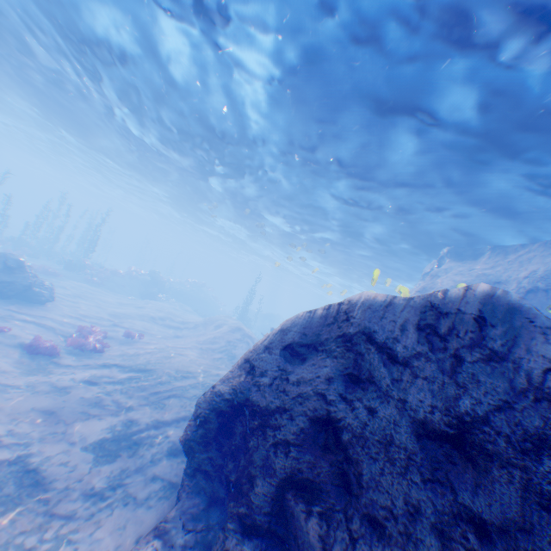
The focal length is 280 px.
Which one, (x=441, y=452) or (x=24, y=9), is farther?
(x=24, y=9)

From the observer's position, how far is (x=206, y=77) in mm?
10883

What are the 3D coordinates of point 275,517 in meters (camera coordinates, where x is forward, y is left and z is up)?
(3.97, -0.01, -3.49)

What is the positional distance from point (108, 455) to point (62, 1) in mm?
15465

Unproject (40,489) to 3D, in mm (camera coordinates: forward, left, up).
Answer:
(5824, 4960, -4523)

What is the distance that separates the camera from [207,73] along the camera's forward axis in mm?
10633

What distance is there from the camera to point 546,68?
6062mm

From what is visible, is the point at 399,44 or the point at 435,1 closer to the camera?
the point at 435,1

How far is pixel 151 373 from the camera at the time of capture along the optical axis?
1119 centimetres

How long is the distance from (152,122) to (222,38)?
32.0 feet

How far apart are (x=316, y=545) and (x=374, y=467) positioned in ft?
3.85

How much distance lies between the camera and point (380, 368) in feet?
12.8

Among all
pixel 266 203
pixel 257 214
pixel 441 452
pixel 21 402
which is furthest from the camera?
pixel 257 214

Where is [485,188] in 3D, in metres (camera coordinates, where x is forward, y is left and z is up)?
(10.28, -7.82, 3.26)

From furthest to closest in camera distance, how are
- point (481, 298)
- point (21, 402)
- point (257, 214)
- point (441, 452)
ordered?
point (257, 214) > point (21, 402) > point (481, 298) > point (441, 452)

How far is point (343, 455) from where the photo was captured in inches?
146

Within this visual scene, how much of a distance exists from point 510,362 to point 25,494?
8882mm

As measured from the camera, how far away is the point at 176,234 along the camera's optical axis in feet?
247

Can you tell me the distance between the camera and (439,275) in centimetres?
1388

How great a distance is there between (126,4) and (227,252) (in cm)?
5647

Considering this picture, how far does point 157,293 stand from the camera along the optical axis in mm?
33094

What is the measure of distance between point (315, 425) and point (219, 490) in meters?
2.96
